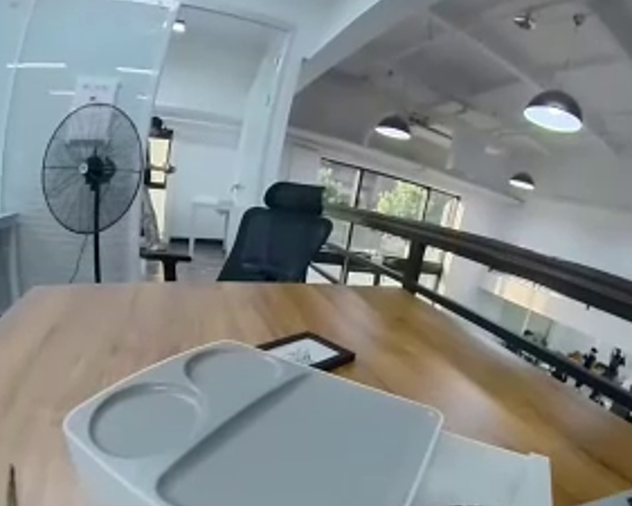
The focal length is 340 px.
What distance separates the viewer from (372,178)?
653.5cm

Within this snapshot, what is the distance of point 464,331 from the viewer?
743mm

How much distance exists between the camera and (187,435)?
0.232 m

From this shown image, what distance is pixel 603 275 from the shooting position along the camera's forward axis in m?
0.557

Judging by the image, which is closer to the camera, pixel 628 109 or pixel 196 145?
pixel 628 109

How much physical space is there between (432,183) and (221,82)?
3.943m

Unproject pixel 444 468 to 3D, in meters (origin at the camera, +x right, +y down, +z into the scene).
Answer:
(0.086, 0.160, 0.207)

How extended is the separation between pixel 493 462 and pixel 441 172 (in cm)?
671.5

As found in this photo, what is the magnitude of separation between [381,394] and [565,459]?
0.270 metres

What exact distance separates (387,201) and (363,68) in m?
2.345

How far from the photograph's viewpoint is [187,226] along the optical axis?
575.5cm

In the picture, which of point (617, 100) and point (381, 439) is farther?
point (617, 100)

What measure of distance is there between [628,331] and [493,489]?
615.3cm

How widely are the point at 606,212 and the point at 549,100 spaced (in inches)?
164.54

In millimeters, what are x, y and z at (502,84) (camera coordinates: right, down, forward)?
(2549, -2738, 4645)

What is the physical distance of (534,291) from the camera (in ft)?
17.088

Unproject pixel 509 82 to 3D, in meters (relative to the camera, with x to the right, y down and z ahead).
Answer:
(2.587, -2.730, 4.511)

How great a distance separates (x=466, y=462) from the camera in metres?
0.215

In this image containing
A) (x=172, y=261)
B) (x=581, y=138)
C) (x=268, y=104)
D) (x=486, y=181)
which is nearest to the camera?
(x=172, y=261)

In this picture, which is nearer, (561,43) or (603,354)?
(561,43)

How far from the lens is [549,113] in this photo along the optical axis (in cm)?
242.4

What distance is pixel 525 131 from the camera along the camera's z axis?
556.8 cm

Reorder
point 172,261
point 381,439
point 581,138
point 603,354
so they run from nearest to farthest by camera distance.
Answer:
point 381,439
point 172,261
point 603,354
point 581,138
